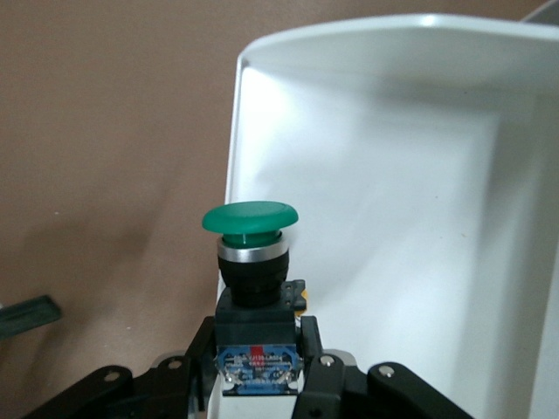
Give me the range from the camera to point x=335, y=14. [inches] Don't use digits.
ten inches
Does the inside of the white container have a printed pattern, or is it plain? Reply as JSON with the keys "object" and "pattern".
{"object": "white container", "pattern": "plain"}
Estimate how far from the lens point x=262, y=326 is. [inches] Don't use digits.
five inches
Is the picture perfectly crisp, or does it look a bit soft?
It looks a bit soft and grainy rather than perfectly crisp.
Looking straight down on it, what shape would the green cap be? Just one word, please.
Round
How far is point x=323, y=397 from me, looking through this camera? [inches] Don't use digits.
four inches
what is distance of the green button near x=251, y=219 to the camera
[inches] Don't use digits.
five inches
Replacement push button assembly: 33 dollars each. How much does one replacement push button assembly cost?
33 dollars
